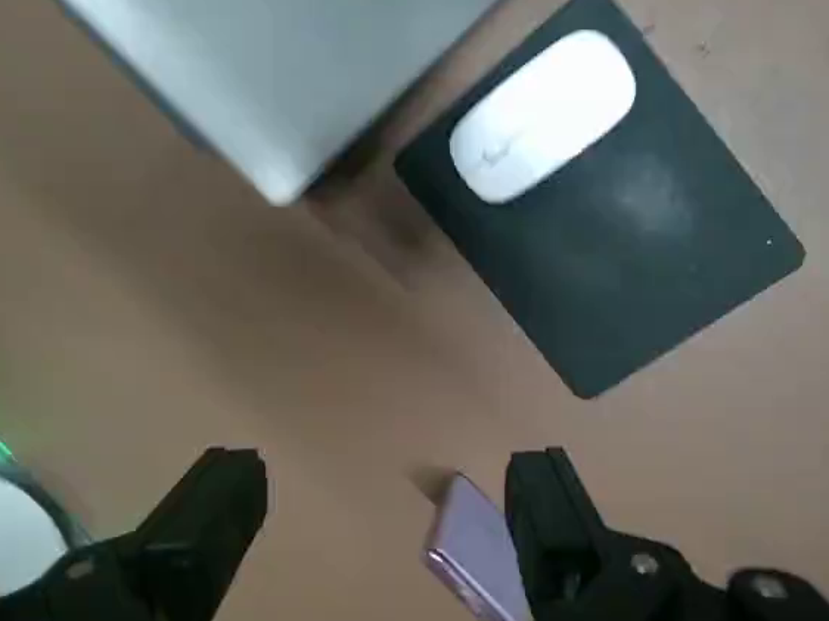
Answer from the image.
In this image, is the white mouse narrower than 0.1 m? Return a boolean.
True

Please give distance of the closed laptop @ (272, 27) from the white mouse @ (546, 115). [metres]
0.157 m.

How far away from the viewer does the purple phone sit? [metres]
0.342 m.

